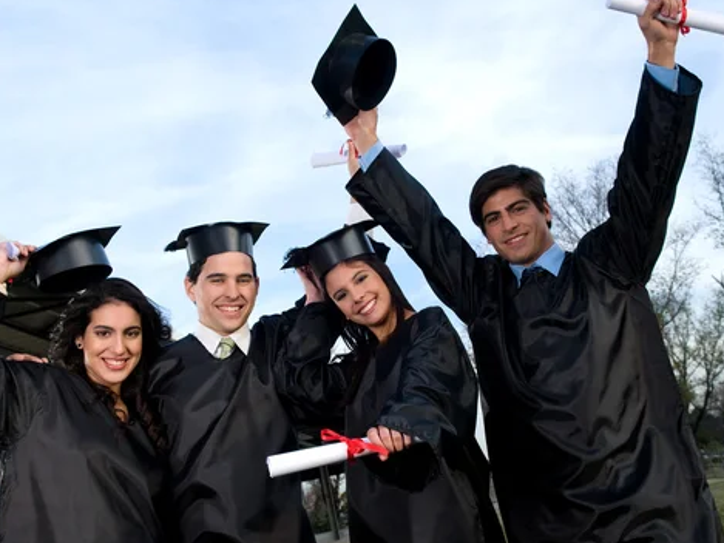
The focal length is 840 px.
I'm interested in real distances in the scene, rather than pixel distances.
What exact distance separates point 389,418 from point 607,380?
28.6 inches

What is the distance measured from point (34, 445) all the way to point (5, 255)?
28.9 inches

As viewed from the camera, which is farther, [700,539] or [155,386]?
[155,386]

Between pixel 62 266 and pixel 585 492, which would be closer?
pixel 585 492

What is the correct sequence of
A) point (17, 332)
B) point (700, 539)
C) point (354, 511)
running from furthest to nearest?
point (17, 332), point (354, 511), point (700, 539)

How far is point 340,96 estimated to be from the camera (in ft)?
10.3

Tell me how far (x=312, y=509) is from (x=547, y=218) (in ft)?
139

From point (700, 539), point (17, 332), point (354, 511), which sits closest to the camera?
point (700, 539)

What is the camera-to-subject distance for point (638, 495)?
261cm

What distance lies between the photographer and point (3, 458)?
2825 millimetres

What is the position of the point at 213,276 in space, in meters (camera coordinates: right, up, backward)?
(-0.59, -0.02, -3.35)

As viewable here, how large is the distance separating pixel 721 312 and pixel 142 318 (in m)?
32.1

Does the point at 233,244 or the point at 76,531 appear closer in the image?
the point at 76,531

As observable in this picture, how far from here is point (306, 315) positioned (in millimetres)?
3498

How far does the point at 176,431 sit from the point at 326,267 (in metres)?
0.84

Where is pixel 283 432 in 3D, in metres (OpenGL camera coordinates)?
(-0.30, -0.62, -3.21)

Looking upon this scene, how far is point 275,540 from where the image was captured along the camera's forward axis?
299cm

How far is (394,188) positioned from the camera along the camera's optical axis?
3.21m

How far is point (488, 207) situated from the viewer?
3.15m

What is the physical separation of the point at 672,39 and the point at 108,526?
2.44m

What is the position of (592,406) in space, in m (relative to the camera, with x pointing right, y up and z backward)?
(0.73, -0.43, -2.72)

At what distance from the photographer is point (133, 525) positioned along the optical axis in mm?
2842

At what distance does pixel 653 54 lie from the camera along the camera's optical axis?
9.11 ft
